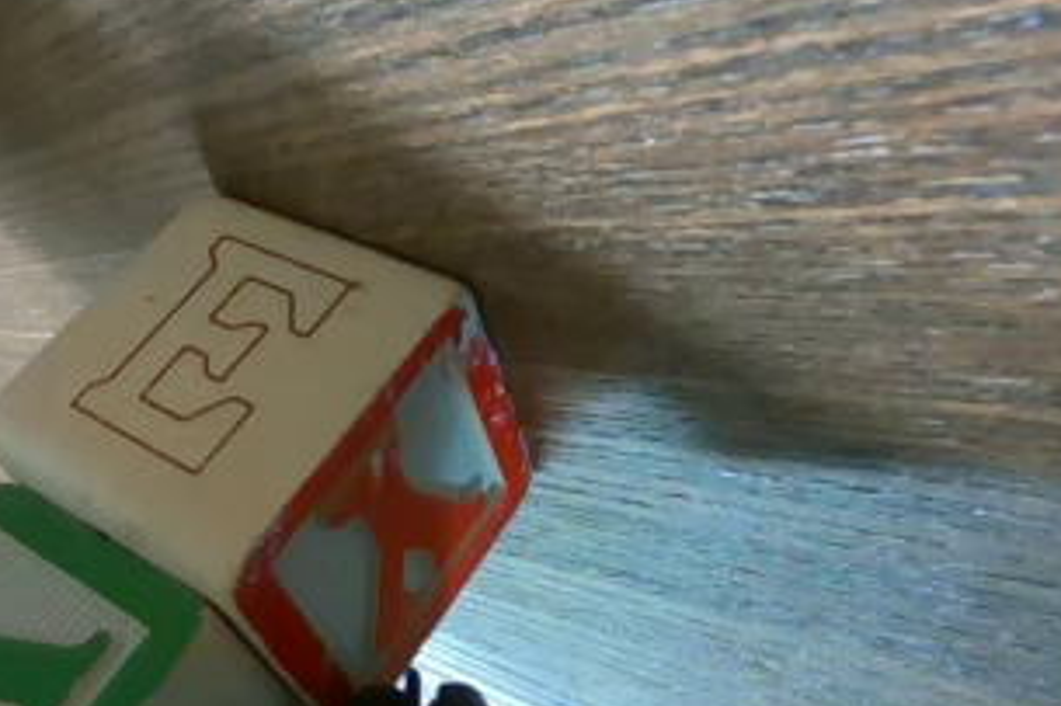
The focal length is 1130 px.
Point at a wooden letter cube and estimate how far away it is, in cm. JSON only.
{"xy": [259, 412], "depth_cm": 8.3}
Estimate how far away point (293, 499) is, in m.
0.078
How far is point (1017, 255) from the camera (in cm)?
5.3
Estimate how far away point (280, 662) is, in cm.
8.2
